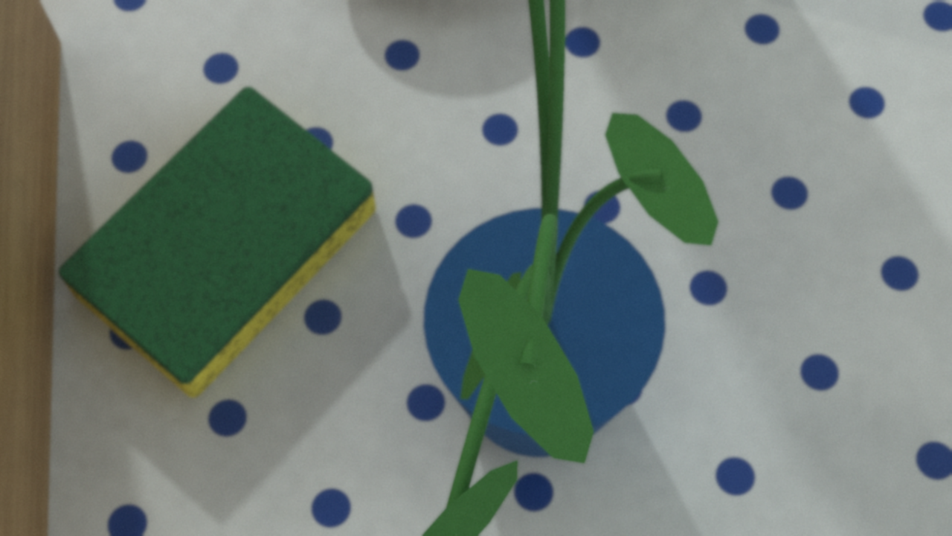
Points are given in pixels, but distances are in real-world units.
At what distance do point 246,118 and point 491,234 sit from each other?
0.438 feet

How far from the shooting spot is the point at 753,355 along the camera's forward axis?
0.62m

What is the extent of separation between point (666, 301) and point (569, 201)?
59 mm

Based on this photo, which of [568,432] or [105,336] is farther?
[105,336]

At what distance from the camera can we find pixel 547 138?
0.42m

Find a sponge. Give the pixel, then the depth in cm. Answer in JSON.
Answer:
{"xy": [219, 240], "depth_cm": 61.2}

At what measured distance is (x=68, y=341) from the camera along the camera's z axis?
24.53 inches

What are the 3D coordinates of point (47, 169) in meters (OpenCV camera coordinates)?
(-0.175, -0.040, 0.634)

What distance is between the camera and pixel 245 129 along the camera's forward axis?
0.63 metres

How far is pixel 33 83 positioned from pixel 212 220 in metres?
0.09

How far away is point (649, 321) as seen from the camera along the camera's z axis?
0.54 meters

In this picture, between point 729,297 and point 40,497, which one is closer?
point 40,497

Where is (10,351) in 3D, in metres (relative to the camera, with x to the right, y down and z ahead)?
(-0.168, 0.030, 0.561)

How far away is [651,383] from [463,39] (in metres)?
0.17

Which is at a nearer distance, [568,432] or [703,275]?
[568,432]

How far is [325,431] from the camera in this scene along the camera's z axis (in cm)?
60.8

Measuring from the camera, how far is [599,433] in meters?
0.61

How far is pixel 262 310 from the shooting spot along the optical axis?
0.61 metres
